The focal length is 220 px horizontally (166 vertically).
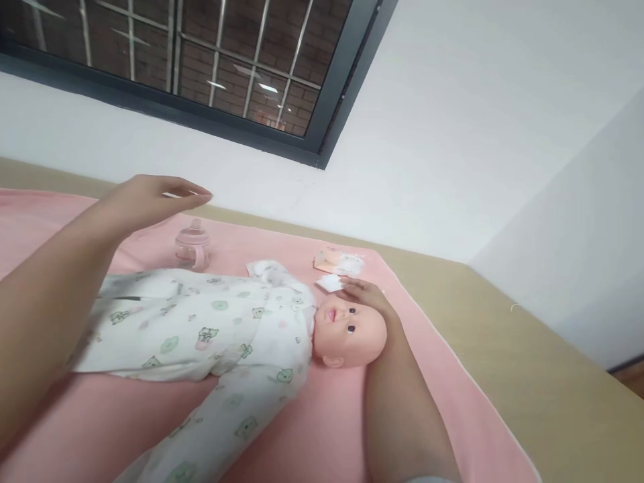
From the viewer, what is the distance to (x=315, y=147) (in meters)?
0.705

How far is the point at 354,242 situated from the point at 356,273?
1.121ft

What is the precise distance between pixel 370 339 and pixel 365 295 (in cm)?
13.9

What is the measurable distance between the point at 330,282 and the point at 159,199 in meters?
0.350

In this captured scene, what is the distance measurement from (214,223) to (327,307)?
53.4 centimetres

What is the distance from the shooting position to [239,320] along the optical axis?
0.889 ft

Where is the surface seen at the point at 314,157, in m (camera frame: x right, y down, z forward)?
(-0.023, -0.364, 0.717)

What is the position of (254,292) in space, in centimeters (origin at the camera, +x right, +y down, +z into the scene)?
(-8.9, 9.2, 30.7)

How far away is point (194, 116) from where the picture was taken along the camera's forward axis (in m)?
0.667

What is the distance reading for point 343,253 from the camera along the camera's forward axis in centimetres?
58.9

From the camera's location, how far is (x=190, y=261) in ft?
1.400

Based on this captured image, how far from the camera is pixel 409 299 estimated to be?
54.0 cm

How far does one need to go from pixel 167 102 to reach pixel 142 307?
0.765 m

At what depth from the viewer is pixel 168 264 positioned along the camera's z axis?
440 mm

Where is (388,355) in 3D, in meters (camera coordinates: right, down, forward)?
(0.096, 0.218, 0.311)

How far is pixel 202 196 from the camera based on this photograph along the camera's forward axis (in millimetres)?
295

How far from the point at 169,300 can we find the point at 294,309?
0.149 meters

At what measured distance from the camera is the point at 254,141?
27.36 inches
